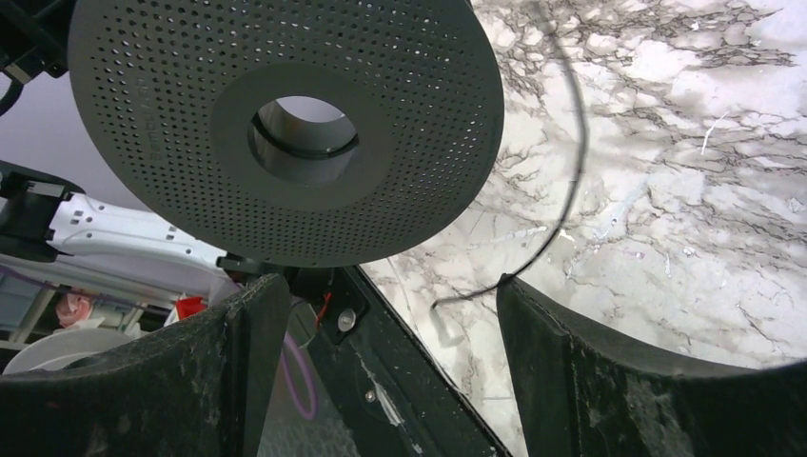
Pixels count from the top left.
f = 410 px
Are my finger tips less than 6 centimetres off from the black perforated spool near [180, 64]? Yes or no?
No
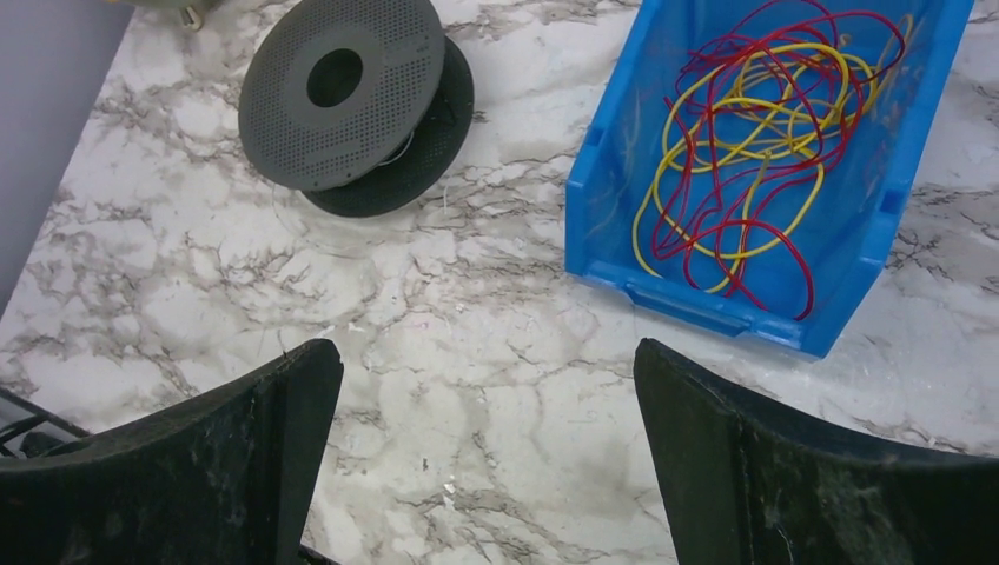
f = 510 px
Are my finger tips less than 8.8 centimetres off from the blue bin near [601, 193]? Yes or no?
No
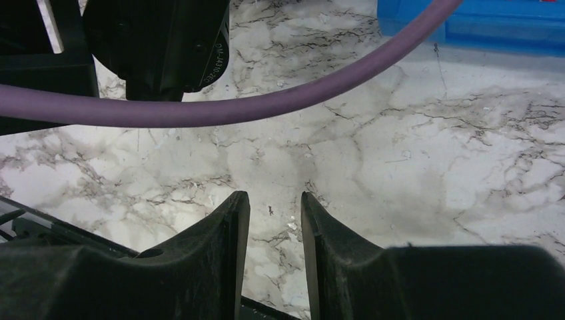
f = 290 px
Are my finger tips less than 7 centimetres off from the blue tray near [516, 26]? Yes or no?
No
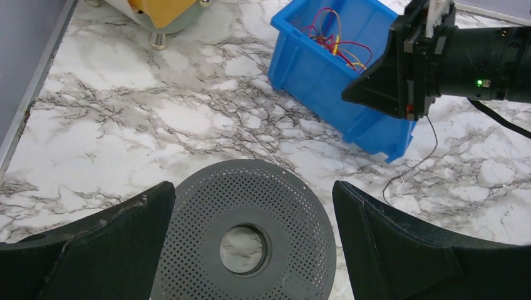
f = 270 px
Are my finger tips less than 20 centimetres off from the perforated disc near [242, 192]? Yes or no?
Yes
